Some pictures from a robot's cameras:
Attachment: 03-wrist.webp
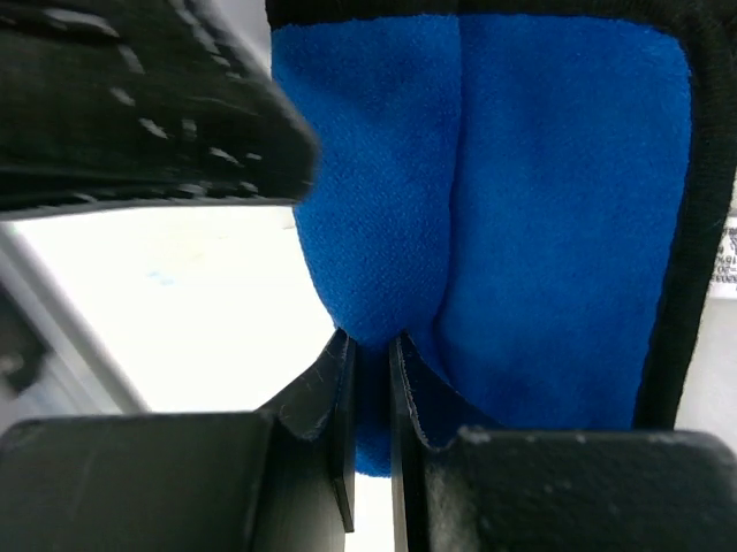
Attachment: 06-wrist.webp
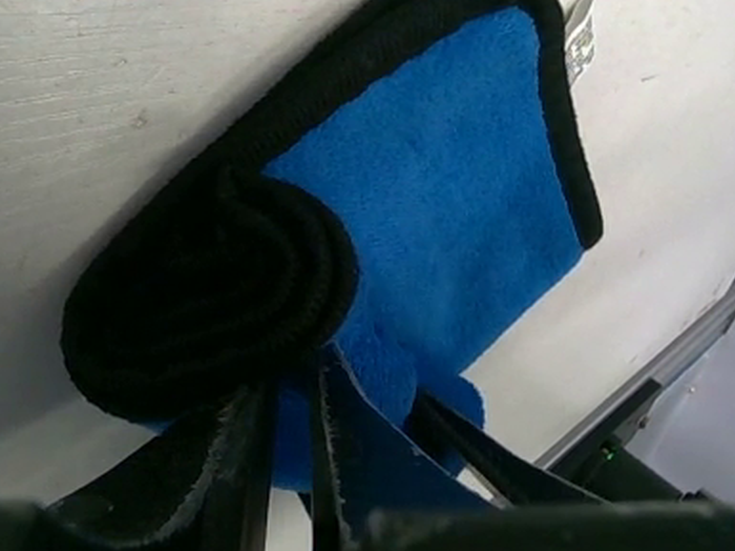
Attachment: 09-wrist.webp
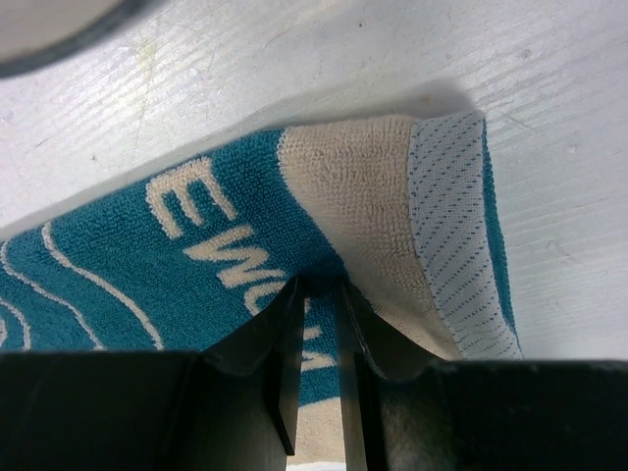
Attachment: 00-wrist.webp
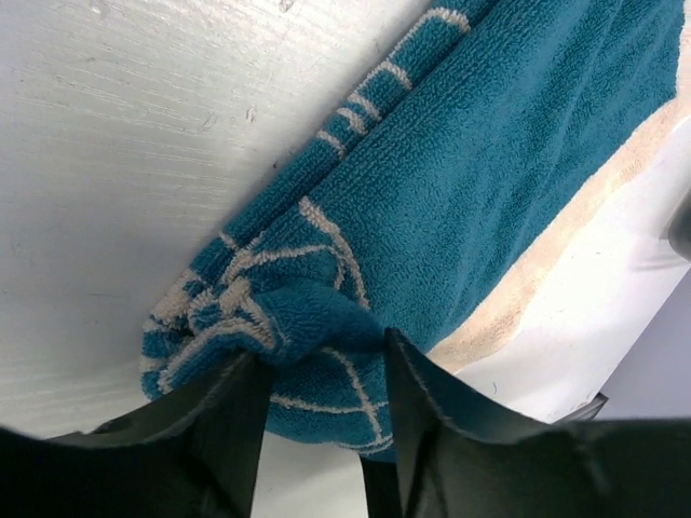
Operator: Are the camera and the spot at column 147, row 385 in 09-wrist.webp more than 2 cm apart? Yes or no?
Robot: yes
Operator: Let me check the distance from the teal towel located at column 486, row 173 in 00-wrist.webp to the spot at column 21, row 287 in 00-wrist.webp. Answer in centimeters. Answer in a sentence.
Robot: The estimated distance from the spot at column 21, row 287 in 00-wrist.webp to the teal towel located at column 486, row 173 in 00-wrist.webp is 15.3 cm.
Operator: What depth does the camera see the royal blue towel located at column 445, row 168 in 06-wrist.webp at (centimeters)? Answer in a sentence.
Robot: Seen from the camera, the royal blue towel located at column 445, row 168 in 06-wrist.webp lies at a depth of 17.3 cm.
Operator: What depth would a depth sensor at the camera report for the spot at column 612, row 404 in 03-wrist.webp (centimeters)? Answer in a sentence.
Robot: Along the camera's viewing axis, the spot at column 612, row 404 in 03-wrist.webp is 13.0 cm out.
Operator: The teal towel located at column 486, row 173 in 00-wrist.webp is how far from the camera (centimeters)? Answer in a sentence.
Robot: The z-distance from the camera to the teal towel located at column 486, row 173 in 00-wrist.webp is 16.1 cm.
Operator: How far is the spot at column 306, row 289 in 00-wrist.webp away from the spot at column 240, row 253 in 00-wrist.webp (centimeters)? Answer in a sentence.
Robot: The direct distance between the spot at column 306, row 289 in 00-wrist.webp and the spot at column 240, row 253 in 00-wrist.webp works out to 2.3 cm.
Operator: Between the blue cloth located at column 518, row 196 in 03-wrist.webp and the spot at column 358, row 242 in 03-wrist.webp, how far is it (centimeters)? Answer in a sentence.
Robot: The estimated distance from the blue cloth located at column 518, row 196 in 03-wrist.webp to the spot at column 358, row 242 in 03-wrist.webp is 4.6 cm.
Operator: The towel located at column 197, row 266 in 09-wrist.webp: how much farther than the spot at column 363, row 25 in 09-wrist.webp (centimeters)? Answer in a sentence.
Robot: Subtracting the depth of the spot at column 363, row 25 in 09-wrist.webp from that of the towel located at column 197, row 266 in 09-wrist.webp gives 4.3 cm.
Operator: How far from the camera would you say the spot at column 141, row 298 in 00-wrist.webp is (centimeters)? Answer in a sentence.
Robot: The camera's distance to the spot at column 141, row 298 in 00-wrist.webp comes out to 13.1 cm.
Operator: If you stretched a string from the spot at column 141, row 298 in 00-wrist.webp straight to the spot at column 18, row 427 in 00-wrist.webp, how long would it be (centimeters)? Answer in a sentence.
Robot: From the spot at column 141, row 298 in 00-wrist.webp to the spot at column 18, row 427 in 00-wrist.webp it is 5.5 cm.
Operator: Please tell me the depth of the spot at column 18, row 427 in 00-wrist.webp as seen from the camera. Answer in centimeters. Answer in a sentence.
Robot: The depth of the spot at column 18, row 427 in 00-wrist.webp is 12.9 cm.
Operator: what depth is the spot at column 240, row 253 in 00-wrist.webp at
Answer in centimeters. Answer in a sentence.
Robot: The depth at the spot at column 240, row 253 in 00-wrist.webp is 12.8 cm.
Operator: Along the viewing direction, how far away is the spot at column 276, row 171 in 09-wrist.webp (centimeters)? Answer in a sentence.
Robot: From where the picture was taken, the spot at column 276, row 171 in 09-wrist.webp is about 11.6 cm away.
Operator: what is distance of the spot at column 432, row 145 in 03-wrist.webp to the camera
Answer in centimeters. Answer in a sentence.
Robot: Measured from the camera, the spot at column 432, row 145 in 03-wrist.webp is 11.7 cm away.
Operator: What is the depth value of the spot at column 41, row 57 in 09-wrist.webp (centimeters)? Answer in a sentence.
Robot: The camera is separated from the spot at column 41, row 57 in 09-wrist.webp by 12.0 cm.
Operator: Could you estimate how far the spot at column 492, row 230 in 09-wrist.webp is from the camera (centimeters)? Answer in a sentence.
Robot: The depth at the spot at column 492, row 230 in 09-wrist.webp is 11.7 cm.
